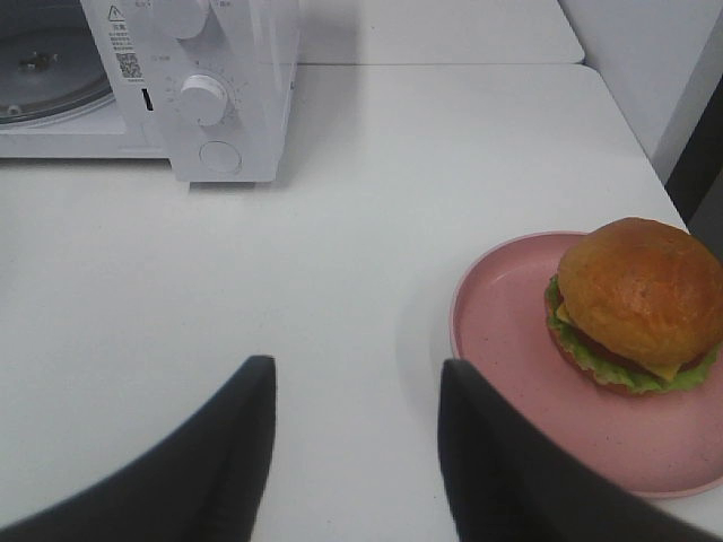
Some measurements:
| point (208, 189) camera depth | 542 millimetres |
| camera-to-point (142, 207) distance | 526 millimetres |
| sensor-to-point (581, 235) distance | 450 millimetres |
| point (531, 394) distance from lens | 381 millimetres |
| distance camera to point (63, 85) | 555 millimetres |
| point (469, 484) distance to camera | 97 millimetres |
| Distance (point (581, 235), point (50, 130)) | 459 millimetres |
